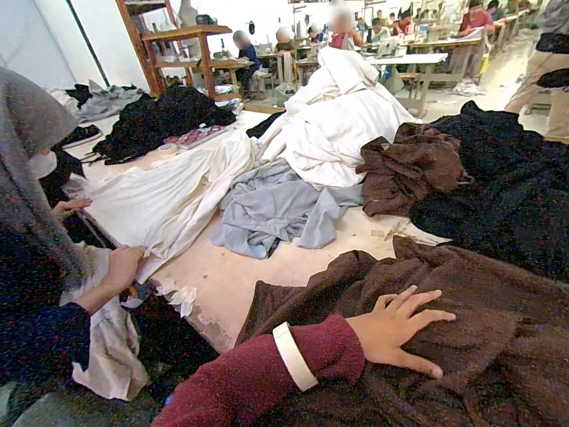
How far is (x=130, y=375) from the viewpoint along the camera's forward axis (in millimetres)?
688

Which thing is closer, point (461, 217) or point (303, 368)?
point (303, 368)

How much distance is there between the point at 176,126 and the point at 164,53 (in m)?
1.310

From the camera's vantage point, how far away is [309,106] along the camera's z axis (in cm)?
80.8

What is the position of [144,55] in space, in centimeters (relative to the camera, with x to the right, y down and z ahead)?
(-121.3, -136.4, 216.5)

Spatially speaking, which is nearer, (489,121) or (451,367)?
(451,367)

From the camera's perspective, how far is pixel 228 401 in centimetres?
35.7

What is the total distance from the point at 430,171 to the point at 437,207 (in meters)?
0.098

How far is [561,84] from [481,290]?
8.411 ft

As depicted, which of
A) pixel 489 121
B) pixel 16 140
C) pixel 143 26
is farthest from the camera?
pixel 143 26

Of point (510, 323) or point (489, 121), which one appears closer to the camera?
point (510, 323)

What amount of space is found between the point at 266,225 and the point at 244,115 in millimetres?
1190

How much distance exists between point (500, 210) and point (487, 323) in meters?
0.358

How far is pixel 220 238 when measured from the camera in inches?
27.17

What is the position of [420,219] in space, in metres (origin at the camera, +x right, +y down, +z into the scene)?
(0.363, 0.015, 0.668)

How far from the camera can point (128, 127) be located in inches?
51.69

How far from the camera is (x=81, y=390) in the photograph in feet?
2.118

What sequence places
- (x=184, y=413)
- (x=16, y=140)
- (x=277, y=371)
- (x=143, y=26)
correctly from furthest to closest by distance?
1. (x=143, y=26)
2. (x=16, y=140)
3. (x=277, y=371)
4. (x=184, y=413)

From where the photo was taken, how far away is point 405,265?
0.498 m

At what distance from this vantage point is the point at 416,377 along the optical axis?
0.345 metres

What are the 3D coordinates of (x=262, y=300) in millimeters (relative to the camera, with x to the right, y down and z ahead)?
(-46, 180, 518)

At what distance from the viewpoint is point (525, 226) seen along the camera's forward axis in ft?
1.789

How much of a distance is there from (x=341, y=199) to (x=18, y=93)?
2.866 ft
